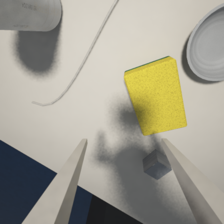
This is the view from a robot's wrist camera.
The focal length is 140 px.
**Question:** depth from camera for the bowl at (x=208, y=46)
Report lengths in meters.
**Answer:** I'd say 0.179 meters.

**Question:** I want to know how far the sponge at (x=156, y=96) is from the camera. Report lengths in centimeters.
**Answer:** It's roughly 19.0 centimeters from the lens.

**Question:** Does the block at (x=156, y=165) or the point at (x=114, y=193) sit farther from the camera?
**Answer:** That's the point at (x=114, y=193).

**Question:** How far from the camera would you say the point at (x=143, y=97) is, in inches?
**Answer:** I'd say 7.6 inches.

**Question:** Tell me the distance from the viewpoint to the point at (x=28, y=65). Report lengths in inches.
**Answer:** 8.7 inches or so.

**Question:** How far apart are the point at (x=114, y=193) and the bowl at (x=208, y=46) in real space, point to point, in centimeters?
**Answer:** Looks like 34.4 centimeters.

